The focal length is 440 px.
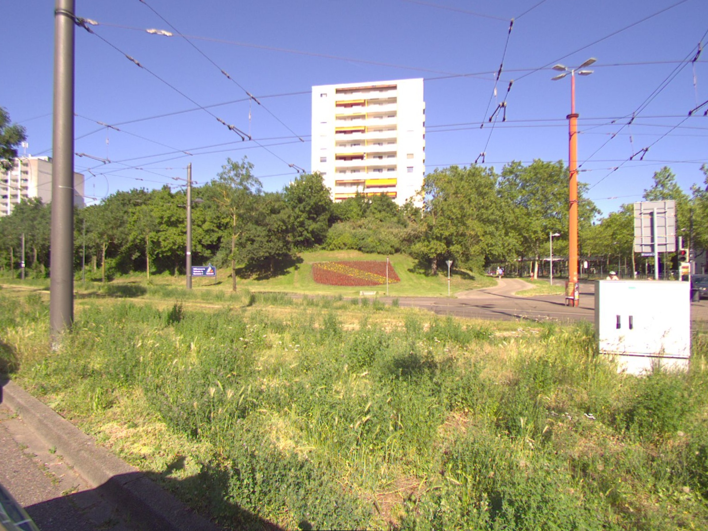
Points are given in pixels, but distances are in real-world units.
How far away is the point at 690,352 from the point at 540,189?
70.6 m

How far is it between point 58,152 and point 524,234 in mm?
75762

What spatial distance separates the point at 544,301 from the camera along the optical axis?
2896 cm

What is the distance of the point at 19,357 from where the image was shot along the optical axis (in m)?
6.25

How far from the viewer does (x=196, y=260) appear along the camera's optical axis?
198 ft

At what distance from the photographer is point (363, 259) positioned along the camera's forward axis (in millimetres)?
52239

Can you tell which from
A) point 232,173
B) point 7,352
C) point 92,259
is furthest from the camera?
point 92,259

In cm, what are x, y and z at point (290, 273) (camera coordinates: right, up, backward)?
(-694, -86, -4823)

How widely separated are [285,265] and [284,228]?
7.38 m

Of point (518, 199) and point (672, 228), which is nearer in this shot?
point (672, 228)

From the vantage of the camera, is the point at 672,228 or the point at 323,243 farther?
the point at 323,243

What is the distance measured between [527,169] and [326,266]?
149 ft

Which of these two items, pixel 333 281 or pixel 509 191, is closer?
pixel 333 281

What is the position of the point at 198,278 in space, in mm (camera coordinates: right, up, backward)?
(-18692, -1540, -52447)

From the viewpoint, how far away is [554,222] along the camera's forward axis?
6882 cm

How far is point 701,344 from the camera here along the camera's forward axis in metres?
6.56

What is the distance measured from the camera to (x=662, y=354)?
6.52 m

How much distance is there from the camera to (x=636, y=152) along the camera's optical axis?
584 inches

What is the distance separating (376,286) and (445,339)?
1319 inches

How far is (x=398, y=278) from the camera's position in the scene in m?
46.6

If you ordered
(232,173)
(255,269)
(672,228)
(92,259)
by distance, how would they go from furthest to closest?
(92,259)
(255,269)
(672,228)
(232,173)

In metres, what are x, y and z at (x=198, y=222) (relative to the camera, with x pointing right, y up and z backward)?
(-19.10, 5.11, -53.62)

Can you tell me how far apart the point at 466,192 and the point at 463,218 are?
2624 millimetres
